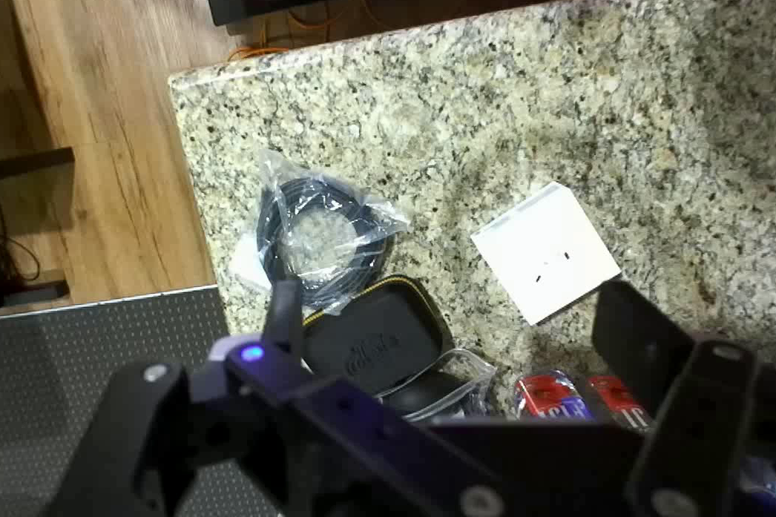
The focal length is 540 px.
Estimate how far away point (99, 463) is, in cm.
8.4
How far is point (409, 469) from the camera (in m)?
0.076
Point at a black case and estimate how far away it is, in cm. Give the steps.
Location: (380, 339)
Opposite edges: (352, 301), (400, 384)
Size in pixels = sqrt((400 - 352)**2 + (384 - 301)**2) = 96 px
Real size ~ 9.9 cm
Depth = focal length * real size / size in pixels = 540 * 9.9 / 96 = 55.7 cm
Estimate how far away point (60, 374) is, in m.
1.648
